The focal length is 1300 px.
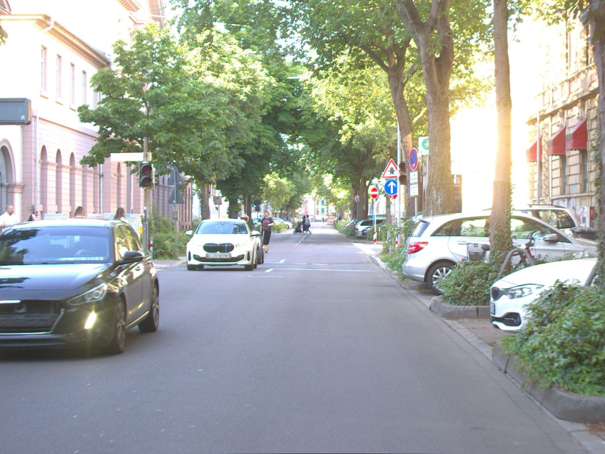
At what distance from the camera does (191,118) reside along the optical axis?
4493 centimetres

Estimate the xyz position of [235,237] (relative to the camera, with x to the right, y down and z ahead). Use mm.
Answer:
(-1812, 274, 34939)

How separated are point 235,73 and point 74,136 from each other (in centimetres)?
1091

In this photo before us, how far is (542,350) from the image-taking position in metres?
10.5

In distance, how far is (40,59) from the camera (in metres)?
52.2

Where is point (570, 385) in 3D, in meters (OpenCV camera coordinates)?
(2.00, 1.18, 9.68)

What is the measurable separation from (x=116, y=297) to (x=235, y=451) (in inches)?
222

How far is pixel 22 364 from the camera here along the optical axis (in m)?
13.2

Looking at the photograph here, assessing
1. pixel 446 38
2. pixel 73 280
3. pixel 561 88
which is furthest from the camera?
pixel 561 88

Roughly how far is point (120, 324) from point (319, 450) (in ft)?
18.6

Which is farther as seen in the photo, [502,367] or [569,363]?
[502,367]

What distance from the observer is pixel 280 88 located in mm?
68356

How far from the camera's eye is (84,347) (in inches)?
526

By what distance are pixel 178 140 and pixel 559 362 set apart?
3634 centimetres

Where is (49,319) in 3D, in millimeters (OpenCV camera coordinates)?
(-2583, 937, 13291)

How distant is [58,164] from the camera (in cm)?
5513

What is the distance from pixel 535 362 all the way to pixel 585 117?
32937 mm

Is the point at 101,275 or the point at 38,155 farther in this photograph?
the point at 38,155

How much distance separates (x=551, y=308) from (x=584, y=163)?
3230 cm

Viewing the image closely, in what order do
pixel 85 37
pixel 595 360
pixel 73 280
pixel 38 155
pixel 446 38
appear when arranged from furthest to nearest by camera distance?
1. pixel 85 37
2. pixel 38 155
3. pixel 446 38
4. pixel 73 280
5. pixel 595 360

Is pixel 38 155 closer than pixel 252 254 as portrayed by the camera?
No

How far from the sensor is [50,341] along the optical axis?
13.3 metres

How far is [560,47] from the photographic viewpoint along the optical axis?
47.1m
